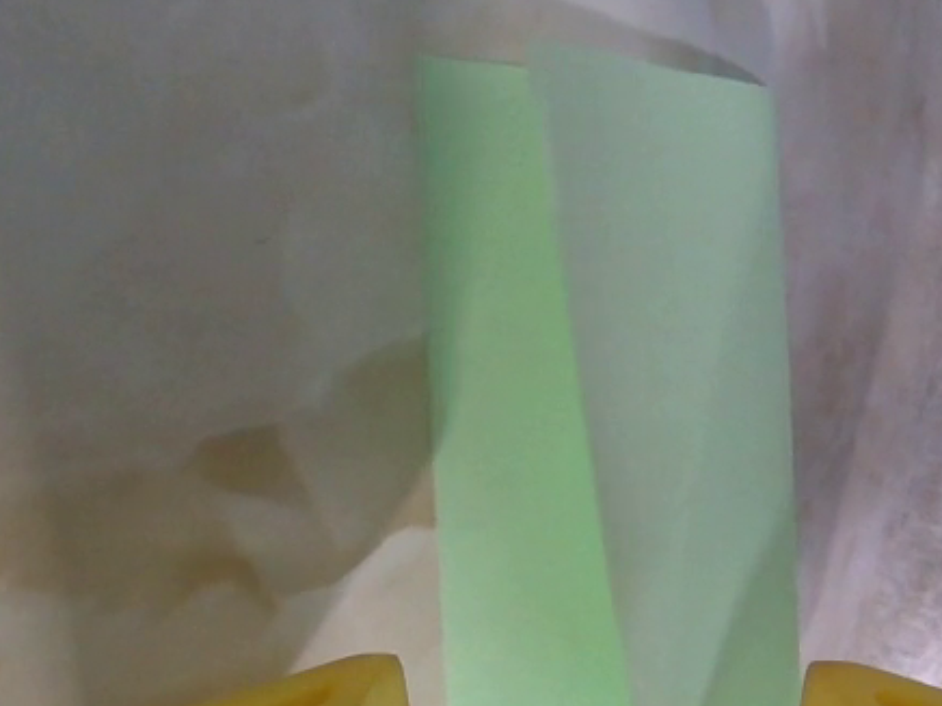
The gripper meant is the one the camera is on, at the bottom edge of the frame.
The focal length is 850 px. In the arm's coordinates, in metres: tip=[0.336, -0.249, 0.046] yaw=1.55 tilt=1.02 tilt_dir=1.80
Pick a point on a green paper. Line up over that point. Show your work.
Green paper: pixel (560, 396)
Going straight down, the gripper lands at: (407, 625)
Gap right in the picture ≈ 0.010 m
Gap up in the picture ≈ 0.031 m
Picture right, in the arm's axes = (cos(yaw), sin(yaw)) = (cos(1.55), sin(1.55)) = (0.021, 1.000)
Picture up, in the arm's axes = (-sin(yaw), cos(yaw)) = (-1.000, 0.021)
Move = gap right · picture right + gap up · picture up = 0.010 · (0.021, 1.000) + 0.031 · (-1.000, 0.021) = (-0.031, 0.011) m
Goal = tip + move = (0.336, -0.249) + (-0.031, 0.011) = (0.305, -0.238) m
Length of the move = √((-0.031)² + 0.011²) = 0.033 m
Lined up to begin with (within 0.02 m)? 0.033 ≥ 0.02, so no
